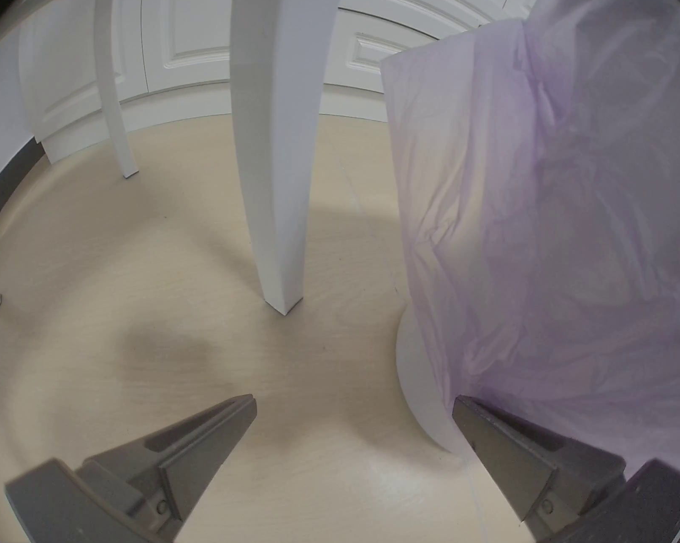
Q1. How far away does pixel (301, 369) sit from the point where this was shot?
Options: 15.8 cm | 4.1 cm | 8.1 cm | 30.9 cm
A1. 15.8 cm

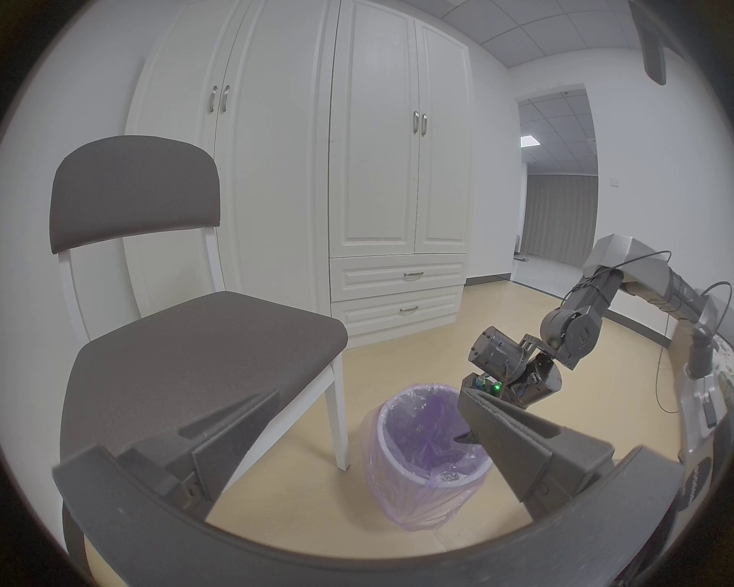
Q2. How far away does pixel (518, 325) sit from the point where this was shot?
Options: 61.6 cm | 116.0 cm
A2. 116.0 cm

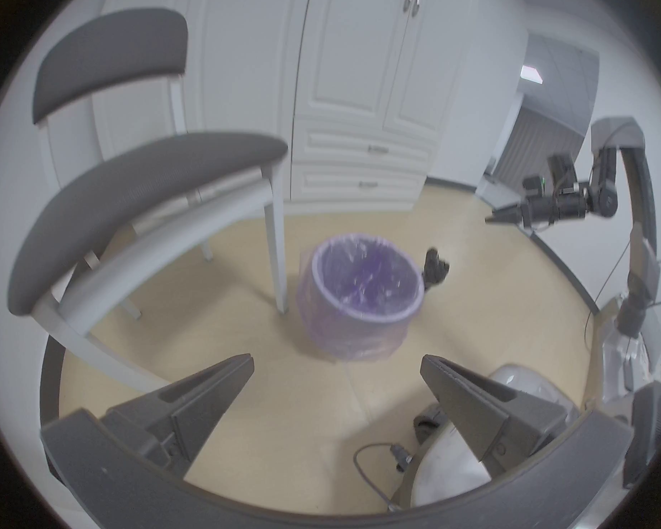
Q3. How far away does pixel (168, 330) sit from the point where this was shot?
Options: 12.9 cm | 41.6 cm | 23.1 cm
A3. 41.6 cm

